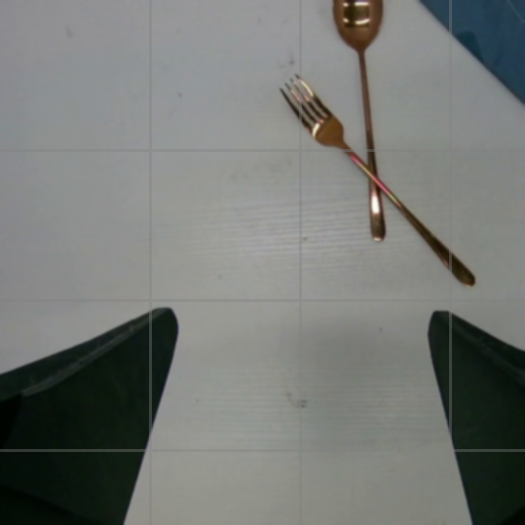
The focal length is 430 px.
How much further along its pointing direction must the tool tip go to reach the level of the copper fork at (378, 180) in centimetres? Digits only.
18.5
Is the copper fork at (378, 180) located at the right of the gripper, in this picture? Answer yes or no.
yes
